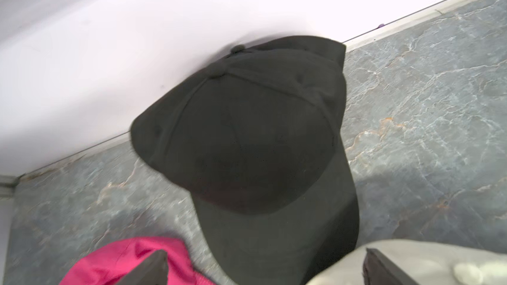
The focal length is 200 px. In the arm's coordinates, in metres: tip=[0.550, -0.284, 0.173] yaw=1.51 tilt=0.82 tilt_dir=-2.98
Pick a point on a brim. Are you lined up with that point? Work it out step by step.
Brim: pixel (273, 250)
Going straight down, the gripper lands at: (287, 239)
Offset right in the image ≈ -0.015 m
Offset up in the image ≈ -0.010 m
Image right, in the arm's axes = (cos(yaw), sin(yaw)) = (cos(1.51), sin(1.51)) = (0.061, 0.998)
Image up, in the arm's axes = (-sin(yaw), cos(yaw)) = (-0.998, 0.061)
Move = offset right * image right + offset up * image up = -0.015 * (0.061, 0.998) + (-0.010) * (-0.998, 0.061) = (0.009, -0.016) m
New position = tip + move = (0.550, -0.284) + (0.009, -0.016) = (0.559, -0.300) m
Length of the move = sqrt(0.009^2 + (-0.016)^2) = 0.018 m
Lined up (within 0.02 m)? 0.018 < 0.02, so yes
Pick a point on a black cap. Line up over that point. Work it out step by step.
Black cap: pixel (239, 134)
Going straight down, the gripper lands at: (287, 239)
Offset right in the image ≈ -0.023 m
Offset up in the image ≈ 0.074 m
Image right, in the arm's axes = (cos(yaw), sin(yaw)) = (cos(1.51), sin(1.51)) = (0.061, 0.998)
Image up, in the arm's axes = (-sin(yaw), cos(yaw)) = (-0.998, 0.061)
Move = offset right * image right + offset up * image up = -0.023 * (0.061, 0.998) + 0.074 * (-0.998, 0.061) = (-0.075, -0.018) m
New position = tip + move = (0.550, -0.284) + (-0.075, -0.018) = (0.475, -0.302) m
Length of the move = sqrt((-0.075)^2 + (-0.018)^2) = 0.077 m
Lined up before moving (within 0.02 m)? 0.077 >= 0.02, so no
